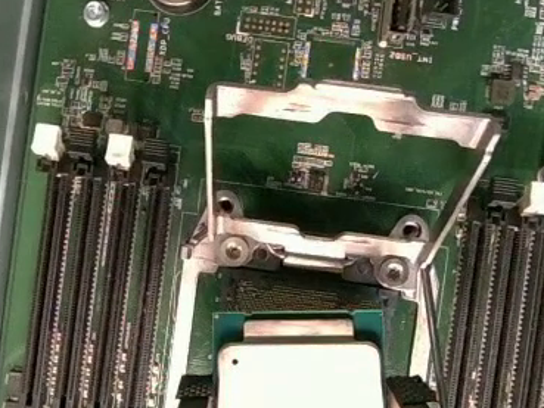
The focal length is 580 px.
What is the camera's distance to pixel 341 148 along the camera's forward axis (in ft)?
0.571

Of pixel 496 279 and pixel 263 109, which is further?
pixel 496 279

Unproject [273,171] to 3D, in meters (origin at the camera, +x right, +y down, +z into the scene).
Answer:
(0.000, -0.010, 0.175)

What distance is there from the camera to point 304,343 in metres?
0.146

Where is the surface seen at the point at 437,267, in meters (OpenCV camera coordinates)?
(0.049, 0.019, 0.175)

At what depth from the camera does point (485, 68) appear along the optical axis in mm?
172

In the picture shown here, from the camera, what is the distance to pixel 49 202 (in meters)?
0.172

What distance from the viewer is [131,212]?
172 millimetres

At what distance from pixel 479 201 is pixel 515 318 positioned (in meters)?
0.036

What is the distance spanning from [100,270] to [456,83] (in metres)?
0.120

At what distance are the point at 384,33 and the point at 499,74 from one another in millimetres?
37

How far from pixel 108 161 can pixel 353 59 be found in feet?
0.253

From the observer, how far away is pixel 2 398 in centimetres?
17.9

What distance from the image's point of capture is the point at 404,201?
0.174 meters

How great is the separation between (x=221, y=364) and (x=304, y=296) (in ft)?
0.124

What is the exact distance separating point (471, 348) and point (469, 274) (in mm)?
22

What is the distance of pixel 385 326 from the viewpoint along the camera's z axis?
0.573ft

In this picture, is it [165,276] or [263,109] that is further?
[165,276]

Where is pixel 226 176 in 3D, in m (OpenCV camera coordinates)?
(-0.014, -0.009, 0.175)

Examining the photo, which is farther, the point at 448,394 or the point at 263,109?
the point at 448,394

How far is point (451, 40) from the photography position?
0.172 meters
